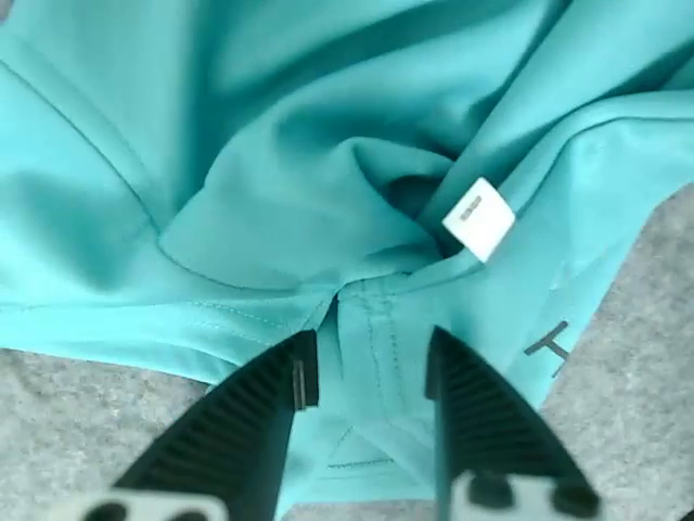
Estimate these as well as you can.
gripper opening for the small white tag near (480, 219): 15 millimeters
